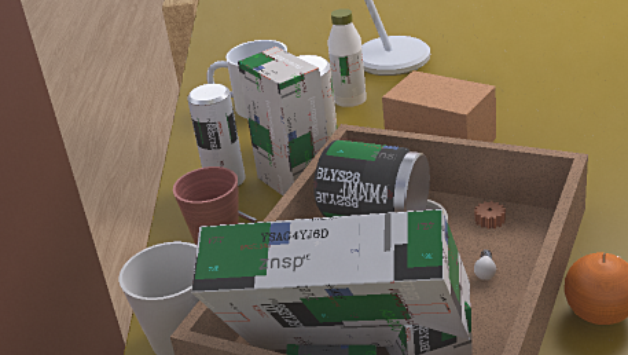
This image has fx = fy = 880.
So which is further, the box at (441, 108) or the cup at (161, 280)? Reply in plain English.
The box, it's more distant.
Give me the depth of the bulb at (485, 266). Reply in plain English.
Looks like 915 millimetres.
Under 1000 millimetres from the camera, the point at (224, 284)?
yes
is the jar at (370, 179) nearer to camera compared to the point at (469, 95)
yes
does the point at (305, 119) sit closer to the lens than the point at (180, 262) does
no
